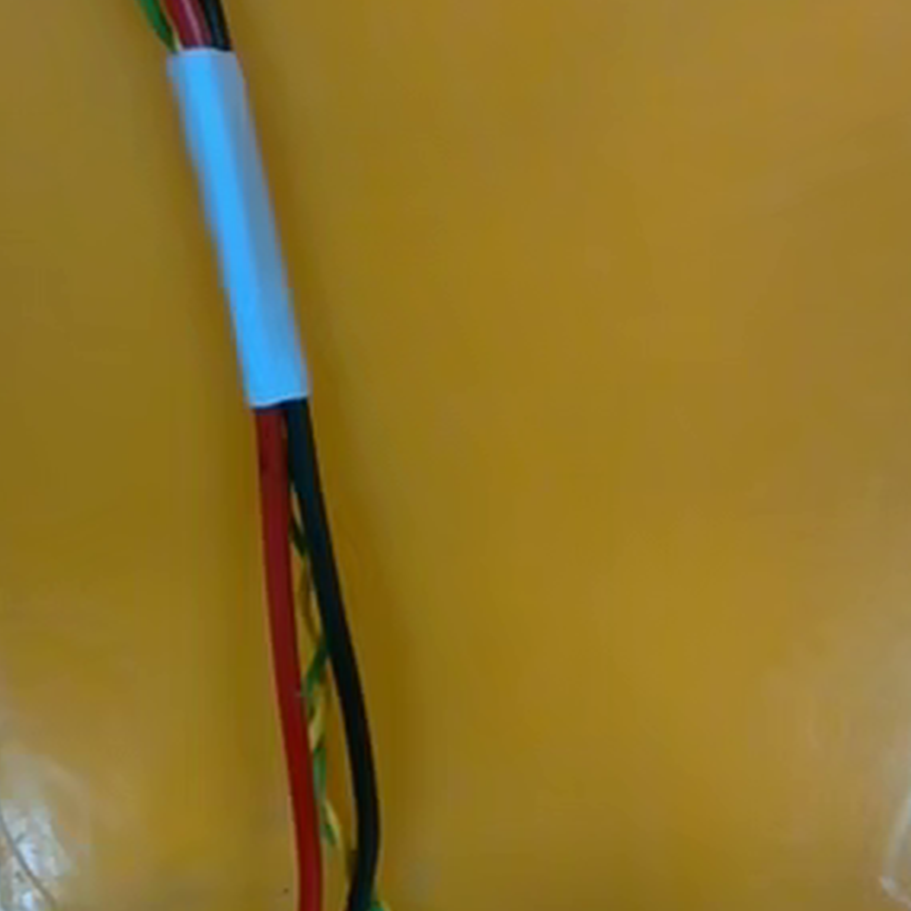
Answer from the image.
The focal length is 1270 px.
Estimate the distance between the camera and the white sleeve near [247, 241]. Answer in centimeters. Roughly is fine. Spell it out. nine centimetres
